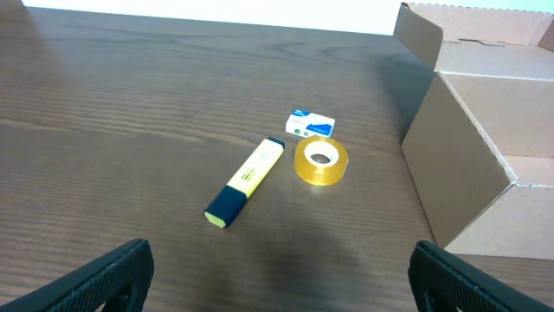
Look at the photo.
**Question:** I want the one farther from the camera, point <272, 77> or point <515, 124>. Tell me briefly.
**Answer:** Point <272, 77>.

**Question:** I want the one farther from the camera, point <504, 205> or point <182, 211>. Tell me briefly.
**Answer:** Point <182, 211>.

**Question:** I want the one farther from the camera, point <465, 139> or point <470, 107>. Tell me briefly.
**Answer:** Point <470, 107>.

**Question:** How far does point <134, 126> lie from the point of view of this shot? Measure in millimeters. Tell me briefly.
**Answer:** I'd estimate 333mm.

**Question:** distance point <465, 139> and point <182, 211>
Measure in millimeters. Tell me briefly.
**Answer:** It's about 244mm.

**Question:** dist point <134, 126> to point <470, 107>? Measure in millimeters. Tell me briefly.
**Answer:** 372mm or so.

